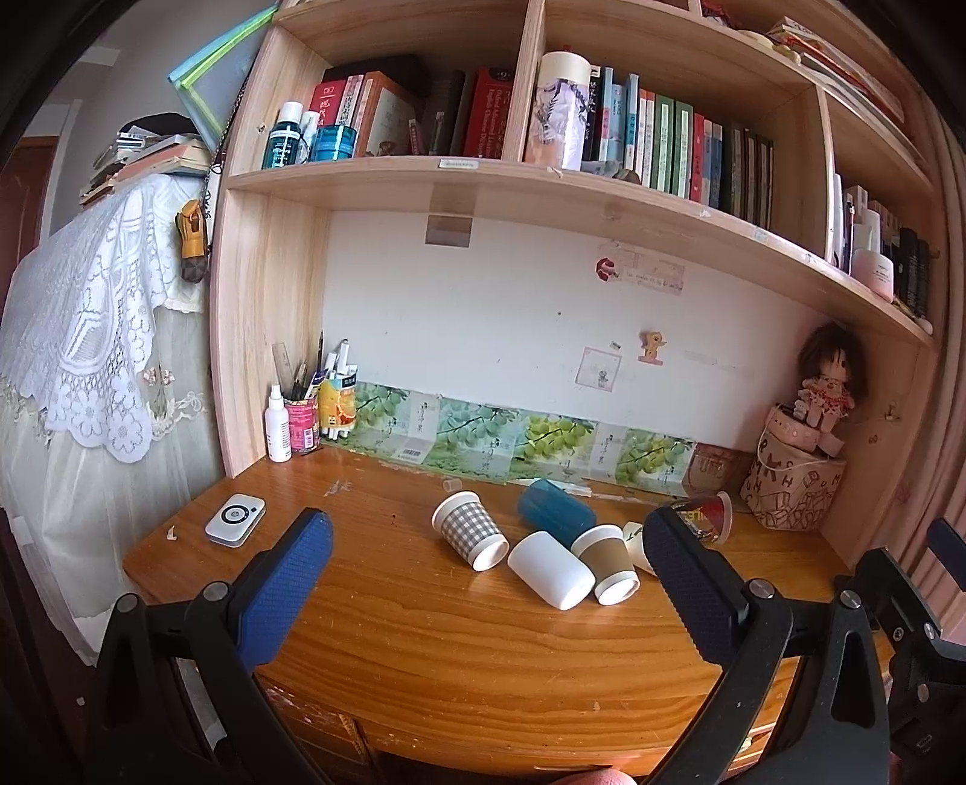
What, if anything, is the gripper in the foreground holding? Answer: The gripper isn't holding anything.
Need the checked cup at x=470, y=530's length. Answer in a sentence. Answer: I make the checked cup at x=470, y=530 about 10.2 centimetres.
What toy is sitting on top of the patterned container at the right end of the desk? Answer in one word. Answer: Doll
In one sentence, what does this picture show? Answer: A wooden desk with several cups lying on it, beneath shelves of books and bottles, with black and blue gripper jaws in the foreground.
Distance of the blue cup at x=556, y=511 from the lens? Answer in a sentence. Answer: It's roughly 49.0 centimetres from the lens.
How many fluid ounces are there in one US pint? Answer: 16 fluid ounces
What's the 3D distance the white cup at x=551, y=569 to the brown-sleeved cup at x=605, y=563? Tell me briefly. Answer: Looks like 6.6 centimetres.
